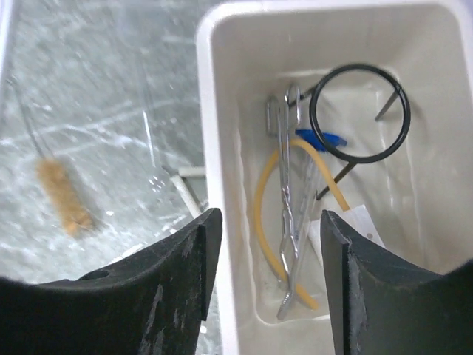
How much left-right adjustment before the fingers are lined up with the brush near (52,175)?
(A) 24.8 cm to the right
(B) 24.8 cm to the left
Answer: (B) 24.8 cm to the left
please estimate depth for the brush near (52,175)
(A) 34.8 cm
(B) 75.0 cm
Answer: (A) 34.8 cm
